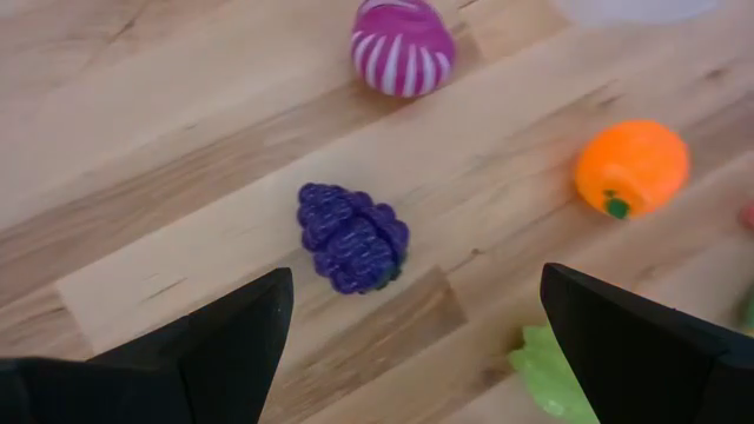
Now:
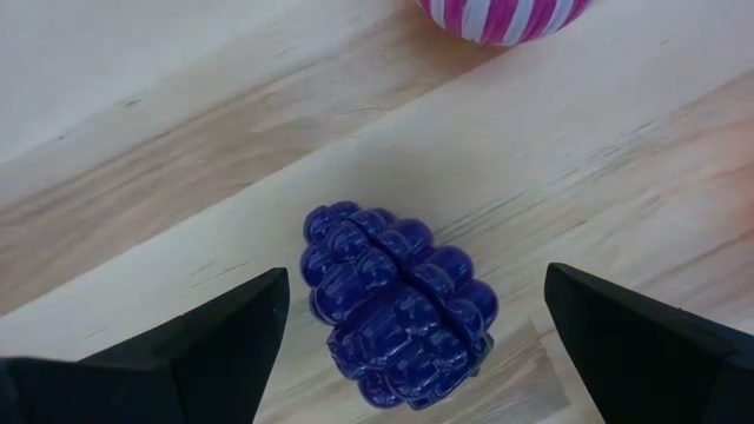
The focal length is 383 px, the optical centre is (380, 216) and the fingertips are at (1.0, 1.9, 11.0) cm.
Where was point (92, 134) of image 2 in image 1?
[164, 145]
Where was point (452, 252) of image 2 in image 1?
[384, 204]
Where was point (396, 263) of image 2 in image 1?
[352, 206]
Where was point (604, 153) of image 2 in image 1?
[472, 160]
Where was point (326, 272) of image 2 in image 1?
[314, 216]
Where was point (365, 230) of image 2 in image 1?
[336, 192]
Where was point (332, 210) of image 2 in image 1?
[316, 184]
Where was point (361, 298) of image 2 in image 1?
[334, 226]
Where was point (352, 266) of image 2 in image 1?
[328, 210]
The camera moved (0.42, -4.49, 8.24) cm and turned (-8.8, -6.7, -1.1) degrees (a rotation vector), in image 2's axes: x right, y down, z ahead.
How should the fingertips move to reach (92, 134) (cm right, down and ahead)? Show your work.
In image 1: (164, 145)
Lens distortion: small
Corrected for the turn = (164, 145) rotated by (8.8, 6.7, 1.1) degrees = (214, 84)
Disparity in x = 214 - 92 = 122 px
Pixels from centre = 214 - 380 = -166 px
Depth = (focal length * move right - pixels from centre * move ahead) / disparity = (383 * 0.42 - (-166) * 8.24) / 122 = (160.86 - (-1367.84)) / 122 = 1528.7 / 122 = 12.5 cm
Right of the camera = (x - centre x) * depth / focal length = (92 - 380) * 12.5 / 383 = -9.4 cm
Down from the camera = (y - centre y) * depth / focal length = (134 - 216) * 12.5 / 383 = -2.7 cm
From the fingertips = (right, down, depth) - fingertips = (-9.4, -2.7, 12.5) - (1.0, 1.9, 11.0) = (-10.4, -4.6, 1.5) cm
Would closing now pinch that exact spot? no
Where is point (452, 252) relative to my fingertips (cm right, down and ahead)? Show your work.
In image 1: (384, 204)
Lens distortion: small
Corrected for the turn = (384, 204) rotated by (8.8, 6.7, 1.1) degrees = (430, 144)
Disparity in y = 144 - 252 = -108 px
Pixels from centre = 144 - 216 = -72 px
Depth = (focal length * move down - pixels from centre * move ahead) / disparity = (383 * (-4.49) - (-72) * 8.24) / (-108) = (-1719.67 - (-593.28)) / (-108) = -1126.39 / (-108) = 10.4 cm
Right of the camera = (x - centre x) * depth / focal length = (452 - 380) * 10.4 / 383 = 2.0 cm
Down from the camera = (y - centre y) * depth / focal length = (252 - 216) * 10.4 / 383 = 1.0 cm
From the fingertips = (right, down, depth) - fingertips = (2.0, 1.0, 10.4) - (1.0, 1.9, 11.0) = (1.0, -0.9, -0.6) cm
Would closing now pinch that exact spot? maybe
